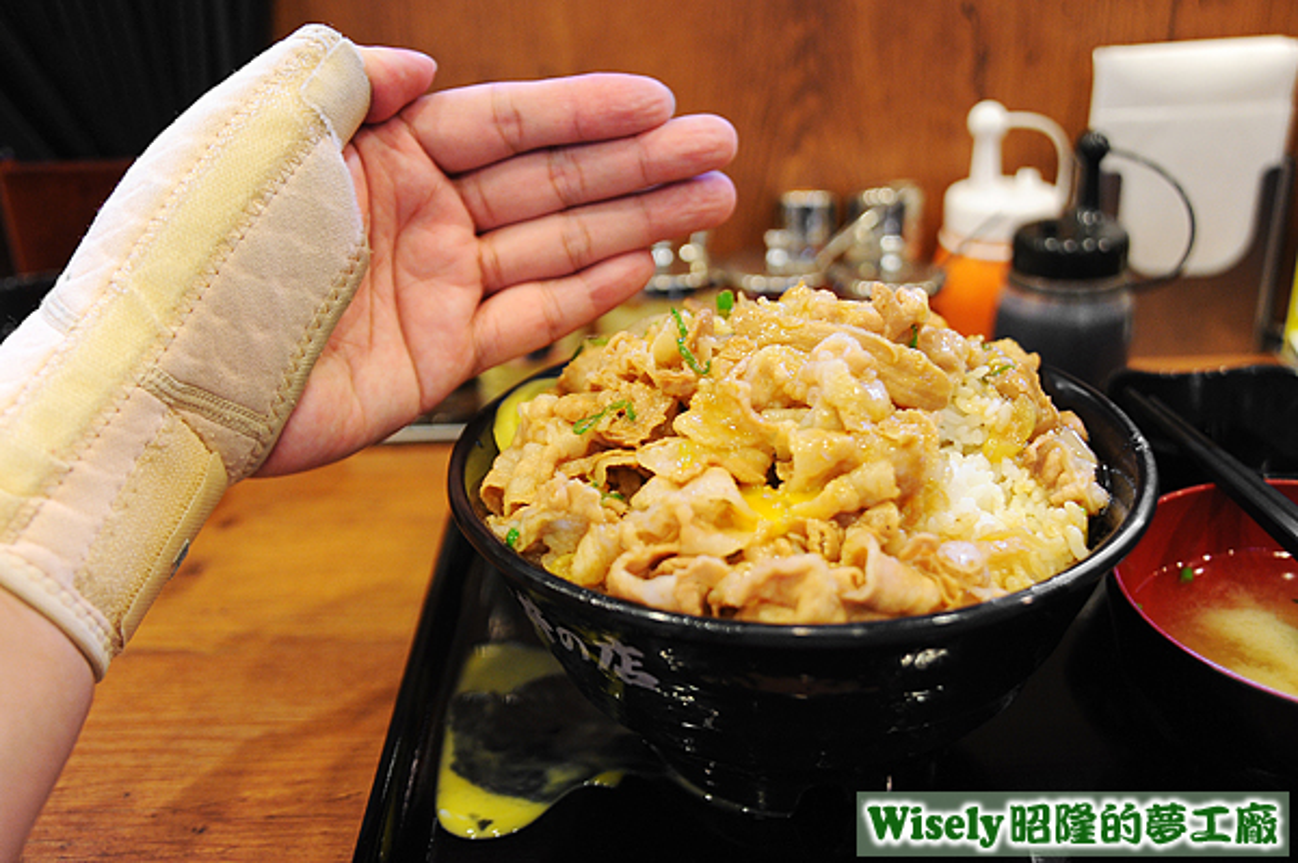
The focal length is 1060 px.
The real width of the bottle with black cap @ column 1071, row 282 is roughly 6.0 centimeters.
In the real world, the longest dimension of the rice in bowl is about 18.1 centimeters.
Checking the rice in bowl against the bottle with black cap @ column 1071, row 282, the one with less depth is the rice in bowl.
